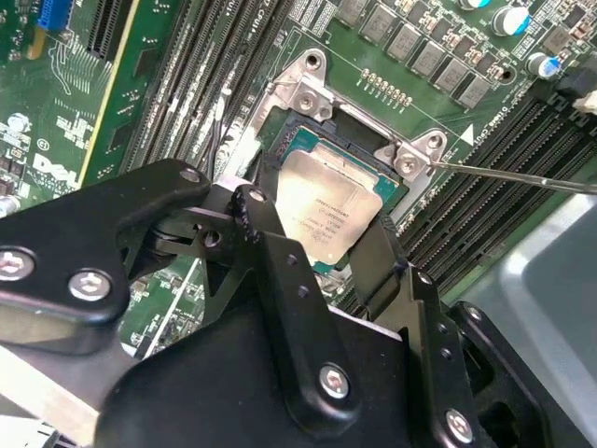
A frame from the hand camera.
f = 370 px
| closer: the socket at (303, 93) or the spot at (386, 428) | spot at (386, 428) |
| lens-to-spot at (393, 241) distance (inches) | 5.5 |
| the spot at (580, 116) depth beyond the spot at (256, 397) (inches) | 2.5 |
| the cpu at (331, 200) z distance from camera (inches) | 5.8 |
